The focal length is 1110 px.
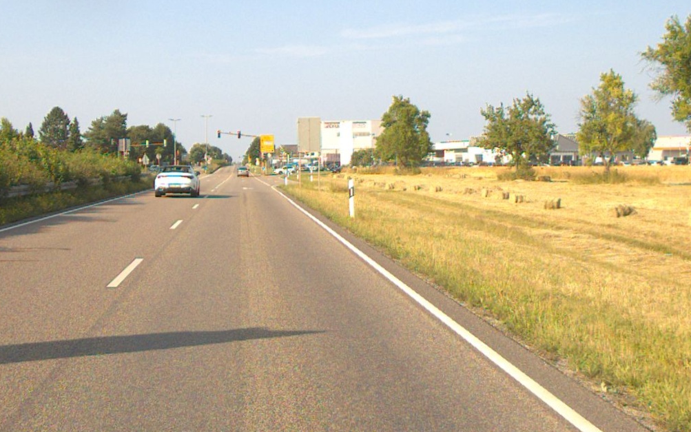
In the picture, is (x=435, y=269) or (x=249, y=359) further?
(x=435, y=269)

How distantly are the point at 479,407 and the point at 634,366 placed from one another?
5.92 ft

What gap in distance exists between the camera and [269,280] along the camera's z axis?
14544 mm

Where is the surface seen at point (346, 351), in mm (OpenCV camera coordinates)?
(1, 1057, 9262)

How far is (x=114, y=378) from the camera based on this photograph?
25.5ft

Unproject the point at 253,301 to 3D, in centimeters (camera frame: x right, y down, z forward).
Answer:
(-102, 90, 1233)

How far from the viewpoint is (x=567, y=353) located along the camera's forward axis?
9604 millimetres

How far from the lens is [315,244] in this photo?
20656 millimetres

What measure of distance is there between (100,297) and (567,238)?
56.4 ft

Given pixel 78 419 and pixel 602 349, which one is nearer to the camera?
pixel 78 419

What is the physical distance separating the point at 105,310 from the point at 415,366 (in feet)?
13.2

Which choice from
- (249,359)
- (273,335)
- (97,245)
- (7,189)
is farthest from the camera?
(7,189)

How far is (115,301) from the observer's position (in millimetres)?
12000

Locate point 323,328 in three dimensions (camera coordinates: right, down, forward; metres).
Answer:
(-0.21, 0.99, 10.32)

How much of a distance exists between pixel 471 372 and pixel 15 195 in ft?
81.0

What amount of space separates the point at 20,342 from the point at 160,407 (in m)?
2.75

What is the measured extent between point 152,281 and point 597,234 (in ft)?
52.9

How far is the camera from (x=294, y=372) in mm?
8237

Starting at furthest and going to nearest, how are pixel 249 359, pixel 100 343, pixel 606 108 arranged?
1. pixel 606 108
2. pixel 100 343
3. pixel 249 359

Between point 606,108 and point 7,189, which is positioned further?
point 606,108

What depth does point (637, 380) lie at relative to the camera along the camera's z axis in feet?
27.4

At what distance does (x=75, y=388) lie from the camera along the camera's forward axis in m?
7.39

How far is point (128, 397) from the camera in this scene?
727 centimetres
